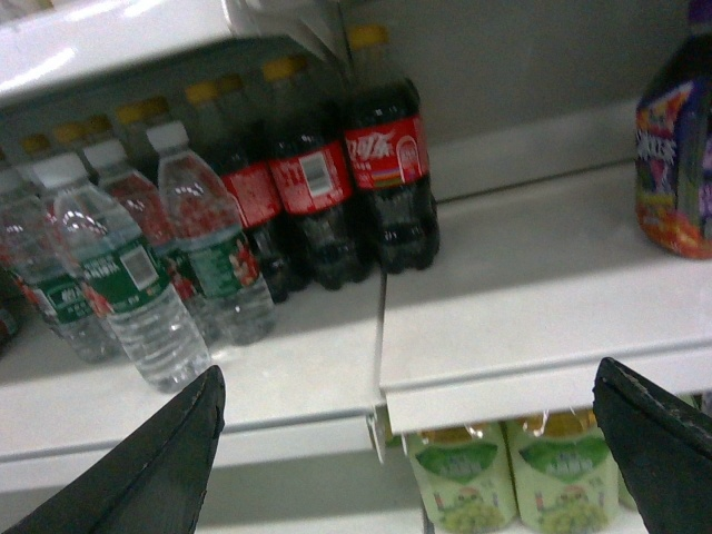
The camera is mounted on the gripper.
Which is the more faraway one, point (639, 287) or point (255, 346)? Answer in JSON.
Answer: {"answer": "point (255, 346)"}
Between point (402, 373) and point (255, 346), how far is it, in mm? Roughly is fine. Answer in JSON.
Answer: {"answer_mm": 183}
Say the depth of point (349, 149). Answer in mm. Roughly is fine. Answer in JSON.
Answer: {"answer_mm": 446}
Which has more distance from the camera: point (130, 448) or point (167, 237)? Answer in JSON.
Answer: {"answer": "point (167, 237)"}
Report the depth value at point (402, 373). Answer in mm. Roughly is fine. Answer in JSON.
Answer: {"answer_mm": 349}
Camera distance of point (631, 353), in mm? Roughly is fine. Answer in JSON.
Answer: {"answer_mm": 312}
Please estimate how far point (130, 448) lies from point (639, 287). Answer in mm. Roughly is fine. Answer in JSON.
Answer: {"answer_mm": 400}
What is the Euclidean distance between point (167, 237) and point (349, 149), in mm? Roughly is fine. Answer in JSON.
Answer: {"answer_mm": 199}
